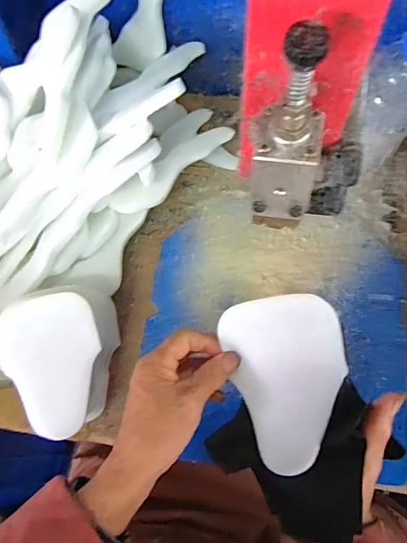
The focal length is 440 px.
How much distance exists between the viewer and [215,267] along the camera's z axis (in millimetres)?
544

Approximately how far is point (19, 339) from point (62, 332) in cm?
4.8

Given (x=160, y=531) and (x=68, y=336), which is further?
(x=160, y=531)

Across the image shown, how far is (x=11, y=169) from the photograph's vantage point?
0.51 metres

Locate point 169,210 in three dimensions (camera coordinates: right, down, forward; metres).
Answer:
(-0.045, -0.080, 0.582)

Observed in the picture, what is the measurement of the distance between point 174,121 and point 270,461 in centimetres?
46.5

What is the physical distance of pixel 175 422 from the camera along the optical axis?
1.111ft

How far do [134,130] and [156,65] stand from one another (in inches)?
6.19

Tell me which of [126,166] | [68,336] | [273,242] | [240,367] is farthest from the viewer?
[273,242]

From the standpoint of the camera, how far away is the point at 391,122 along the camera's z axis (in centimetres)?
50.3

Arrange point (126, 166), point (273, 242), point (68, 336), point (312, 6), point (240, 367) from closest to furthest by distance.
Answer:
1. point (312, 6)
2. point (240, 367)
3. point (68, 336)
4. point (126, 166)
5. point (273, 242)

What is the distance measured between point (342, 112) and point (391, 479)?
1.283 ft

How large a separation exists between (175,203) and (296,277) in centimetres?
18.7

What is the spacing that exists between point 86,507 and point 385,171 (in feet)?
1.71

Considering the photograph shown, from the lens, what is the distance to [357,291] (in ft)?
1.72

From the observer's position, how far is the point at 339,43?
204mm

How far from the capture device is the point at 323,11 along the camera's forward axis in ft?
0.62

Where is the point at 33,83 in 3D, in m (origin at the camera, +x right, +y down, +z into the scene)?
(-0.188, -0.207, 0.487)

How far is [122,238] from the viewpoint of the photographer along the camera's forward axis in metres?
0.54

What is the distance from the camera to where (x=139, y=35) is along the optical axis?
0.55 metres

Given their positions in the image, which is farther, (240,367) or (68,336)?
(68,336)

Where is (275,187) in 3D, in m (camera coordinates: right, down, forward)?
(0.042, -0.049, 0.260)

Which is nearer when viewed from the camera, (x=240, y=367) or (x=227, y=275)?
(x=240, y=367)
